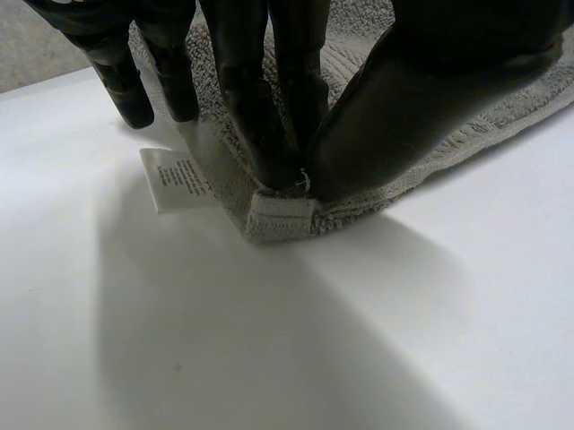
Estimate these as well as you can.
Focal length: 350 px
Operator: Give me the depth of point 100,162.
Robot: approx. 0.188 meters
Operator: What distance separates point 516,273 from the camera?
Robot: approx. 0.103 meters
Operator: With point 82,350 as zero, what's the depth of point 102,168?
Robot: approx. 0.083 meters
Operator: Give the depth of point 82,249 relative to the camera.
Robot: approx. 0.133 meters
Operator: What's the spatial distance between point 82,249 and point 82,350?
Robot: approx. 0.048 meters
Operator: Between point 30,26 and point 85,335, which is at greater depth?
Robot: point 30,26
